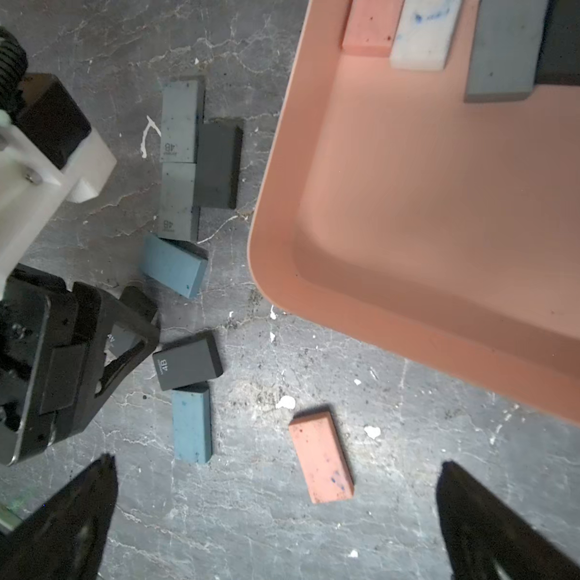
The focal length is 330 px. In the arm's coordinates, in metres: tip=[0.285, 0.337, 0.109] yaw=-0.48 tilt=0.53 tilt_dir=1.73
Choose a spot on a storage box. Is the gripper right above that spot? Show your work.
Storage box: at (410, 252)
Going straight down, the gripper lands at: (340, 376)
Offset right in the image ~ 0.036 m
Offset up in the image ~ 0.066 m
Image right, in the arm's axes = (cos(yaw), sin(yaw)) = (cos(-0.48), sin(-0.48)) = (0.887, -0.462)
Image up, in the arm's axes = (-sin(yaw), cos(yaw)) = (0.462, 0.887)
Move = offset right * image right + offset up * image up = 0.036 * (0.887, -0.462) + 0.066 * (0.462, 0.887) = (0.062, 0.042) m
Target = tip + move = (0.285, 0.337) + (0.062, 0.042) = (0.347, 0.379) m
Length of the move = sqrt(0.062**2 + 0.042**2) = 0.075 m
Lined up (within 0.02 m)? 0.075 >= 0.02, so no
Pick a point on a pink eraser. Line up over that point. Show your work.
Pink eraser: at (321, 455)
Going straight down, the gripper lands at: (340, 376)
Offset right in the image ~ -0.008 m
Offset up in the image ~ -0.041 m
Image right, in the arm's axes = (cos(yaw), sin(yaw)) = (cos(-0.48), sin(-0.48)) = (0.887, -0.462)
Image up, in the arm's axes = (-sin(yaw), cos(yaw)) = (0.462, 0.887)
Move = offset right * image right + offset up * image up = -0.008 * (0.887, -0.462) + (-0.041) * (0.462, 0.887) = (-0.026, -0.033) m
Target = tip + move = (0.285, 0.337) + (-0.026, -0.033) = (0.259, 0.304) m
Length of the move = sqrt((-0.026)**2 + (-0.033)**2) = 0.042 m
Already lined up (within 0.02 m)? 0.042 >= 0.02, so no
